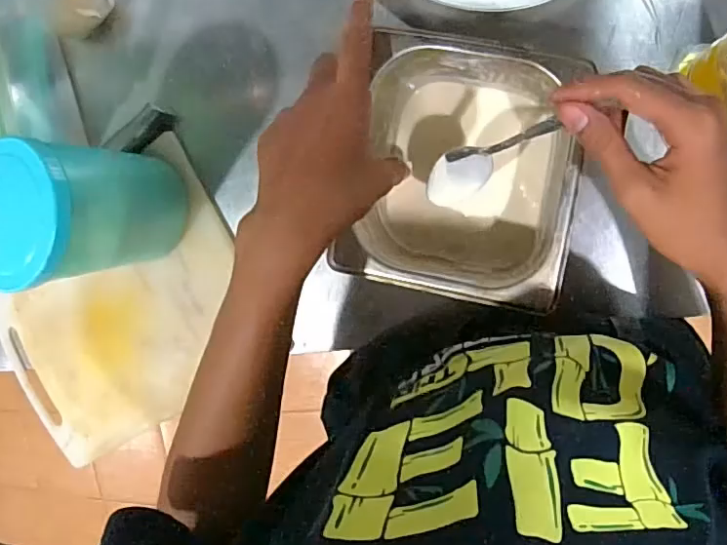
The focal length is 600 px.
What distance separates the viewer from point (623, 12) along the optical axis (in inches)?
17.14

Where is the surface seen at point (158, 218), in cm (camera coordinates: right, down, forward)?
(-17.7, -4.8, 49.6)

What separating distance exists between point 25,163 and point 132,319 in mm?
246

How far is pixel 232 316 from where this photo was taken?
0.358m

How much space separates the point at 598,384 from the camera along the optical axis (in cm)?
31.5

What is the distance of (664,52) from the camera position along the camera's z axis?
43.2 cm

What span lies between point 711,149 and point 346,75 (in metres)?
0.227

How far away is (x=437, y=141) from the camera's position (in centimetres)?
46.4

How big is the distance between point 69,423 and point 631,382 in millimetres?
580

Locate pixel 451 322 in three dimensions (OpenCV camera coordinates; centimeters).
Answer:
(7.6, 4.2, 51.2)

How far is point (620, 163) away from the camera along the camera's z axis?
299 millimetres

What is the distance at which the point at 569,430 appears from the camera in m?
0.276

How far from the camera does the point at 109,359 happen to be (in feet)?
1.909

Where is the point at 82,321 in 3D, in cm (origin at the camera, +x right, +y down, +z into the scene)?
(-29.7, 5.0, 58.3)

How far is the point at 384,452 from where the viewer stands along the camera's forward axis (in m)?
0.301
